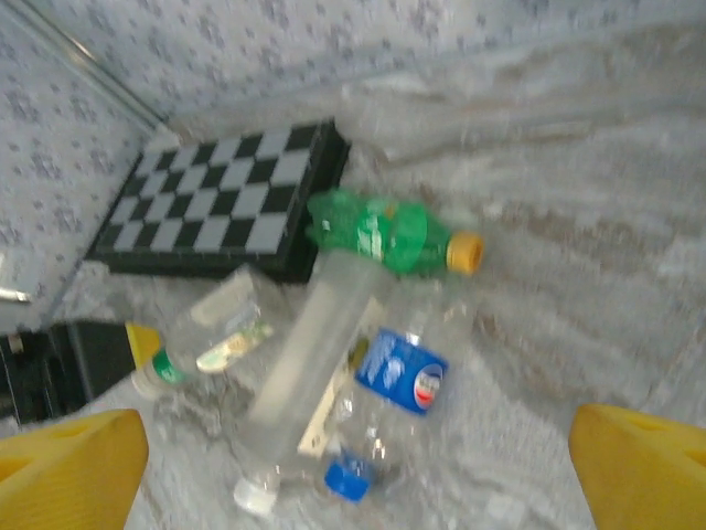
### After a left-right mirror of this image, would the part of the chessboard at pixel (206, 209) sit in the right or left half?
Right.

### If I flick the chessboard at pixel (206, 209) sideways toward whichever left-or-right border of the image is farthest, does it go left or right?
Right.

